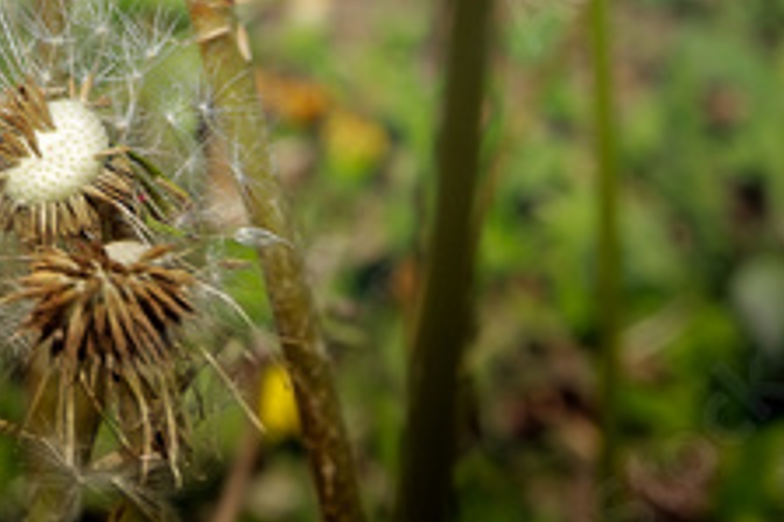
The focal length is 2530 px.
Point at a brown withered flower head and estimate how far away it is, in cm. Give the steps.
Location: (117, 341)
Opposite edges: (75, 246), (176, 481)
Apparent span = √((176 - 75)² + (481 - 246)²) = 256 px
Actual span ≈ 2.8 cm
Distance = focal length × actual span / apparent span = 2530 × 2.8 / 256 = 27.7 cm
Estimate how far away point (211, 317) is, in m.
0.284
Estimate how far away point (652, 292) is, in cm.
50.5
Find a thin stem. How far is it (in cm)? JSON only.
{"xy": [600, 110], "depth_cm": 37.3}
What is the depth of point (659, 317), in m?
0.499
